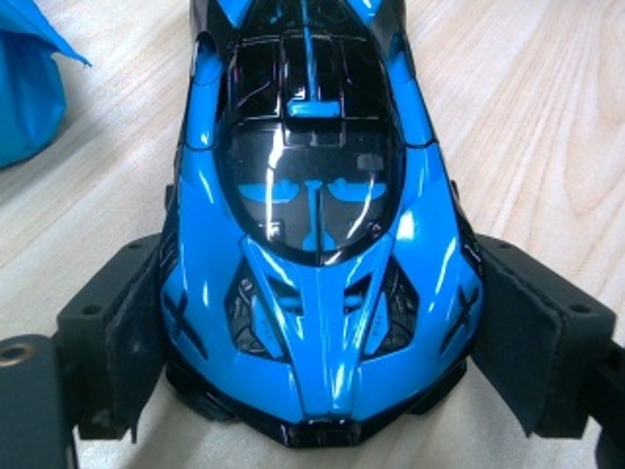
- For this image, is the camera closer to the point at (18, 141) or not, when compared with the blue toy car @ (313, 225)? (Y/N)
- N
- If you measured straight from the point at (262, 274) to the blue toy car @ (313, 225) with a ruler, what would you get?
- 1.4 cm
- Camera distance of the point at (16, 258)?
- 10.6 cm
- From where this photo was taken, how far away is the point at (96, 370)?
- 6.0 cm
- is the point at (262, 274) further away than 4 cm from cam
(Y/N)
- Y
